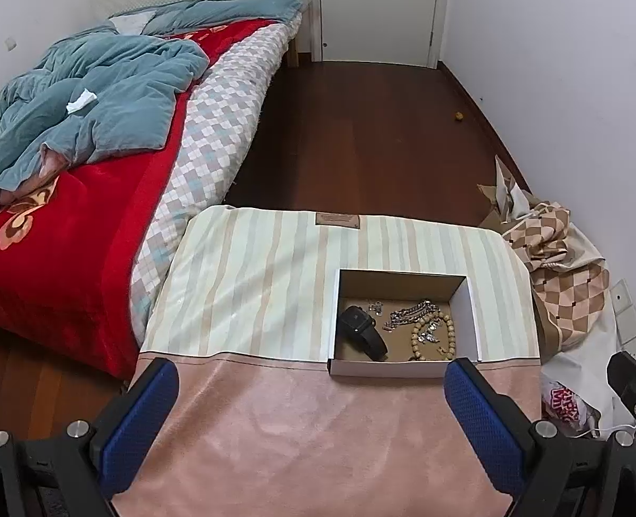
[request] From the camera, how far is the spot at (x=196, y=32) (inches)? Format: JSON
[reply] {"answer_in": 50.2}
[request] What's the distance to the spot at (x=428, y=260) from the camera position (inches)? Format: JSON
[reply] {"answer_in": 19.5}
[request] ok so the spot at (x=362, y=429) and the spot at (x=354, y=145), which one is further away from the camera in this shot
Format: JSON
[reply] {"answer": "spot at (x=354, y=145)"}
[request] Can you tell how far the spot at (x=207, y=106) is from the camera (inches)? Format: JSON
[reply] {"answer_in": 29.2}
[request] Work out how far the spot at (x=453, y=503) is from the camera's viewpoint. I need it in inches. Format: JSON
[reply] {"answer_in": 11.3}
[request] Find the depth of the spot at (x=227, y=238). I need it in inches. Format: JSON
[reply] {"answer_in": 20.5}
